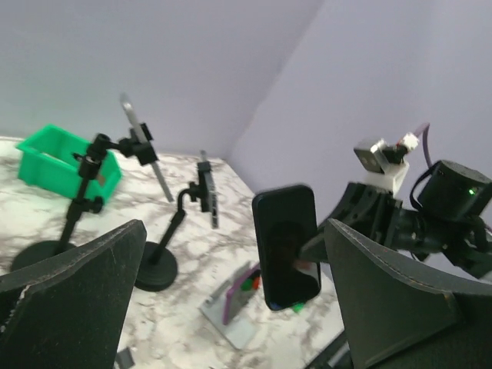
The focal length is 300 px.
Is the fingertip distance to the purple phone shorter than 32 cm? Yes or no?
No

